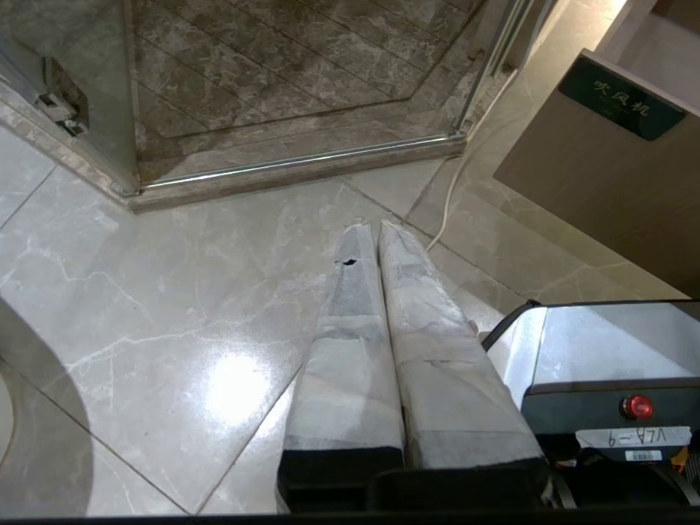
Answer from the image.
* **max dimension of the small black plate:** 9.6 cm
